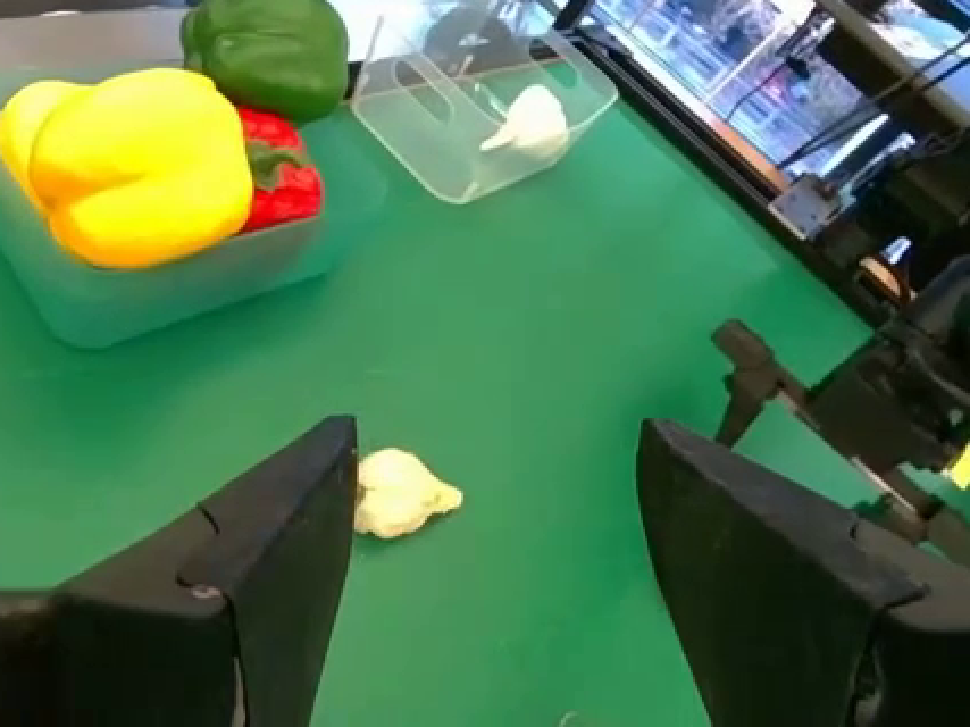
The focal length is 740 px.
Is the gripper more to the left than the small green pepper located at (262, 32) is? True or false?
false
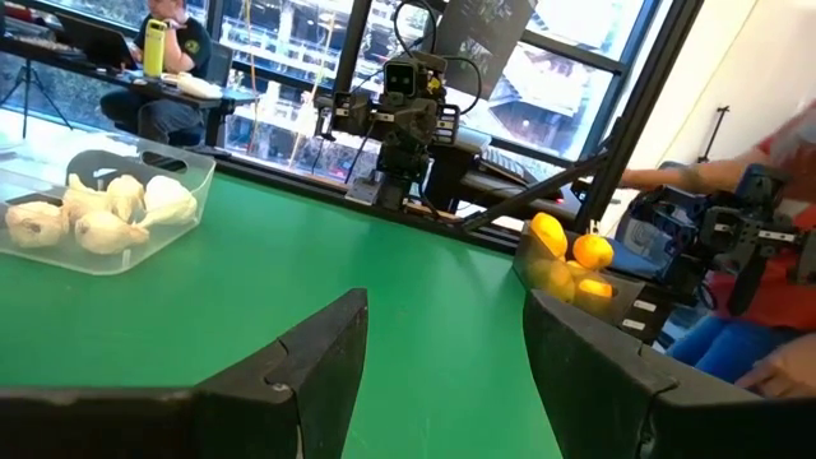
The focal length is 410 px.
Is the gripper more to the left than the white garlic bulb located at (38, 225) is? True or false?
false
